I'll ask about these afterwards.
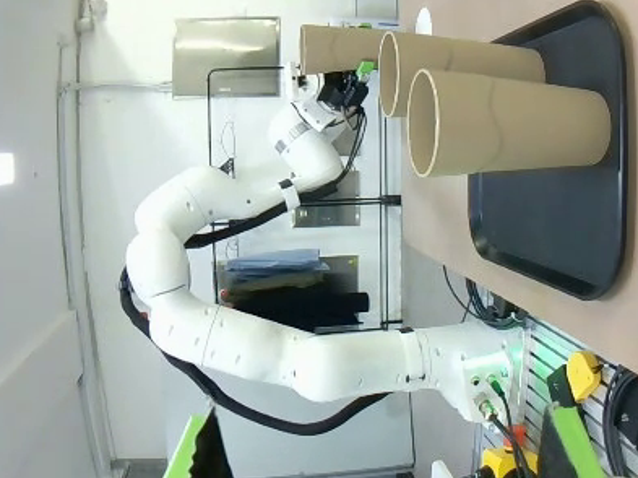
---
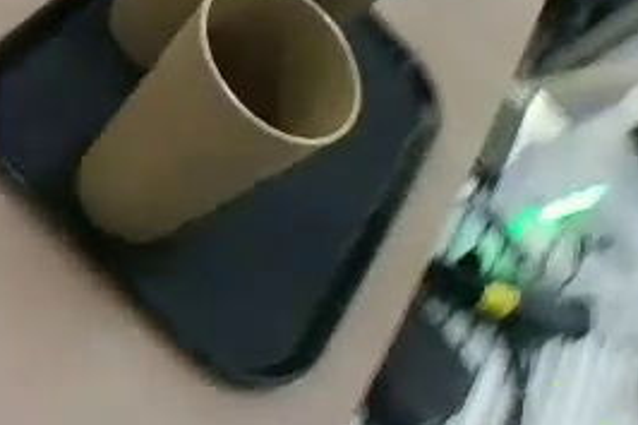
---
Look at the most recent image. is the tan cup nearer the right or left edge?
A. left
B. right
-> A
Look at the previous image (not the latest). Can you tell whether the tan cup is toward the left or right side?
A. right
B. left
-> A
